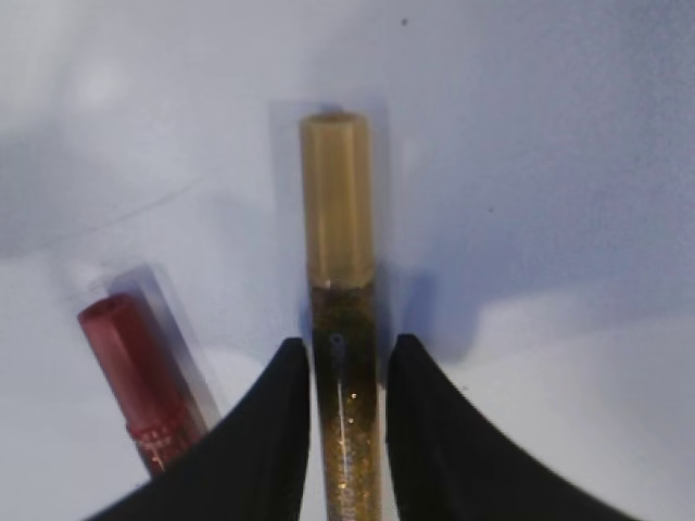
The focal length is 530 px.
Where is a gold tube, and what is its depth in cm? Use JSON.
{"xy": [333, 138], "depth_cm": 9.3}
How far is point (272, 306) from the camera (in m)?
0.121
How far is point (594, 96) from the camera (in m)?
0.096
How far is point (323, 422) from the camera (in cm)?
12.0
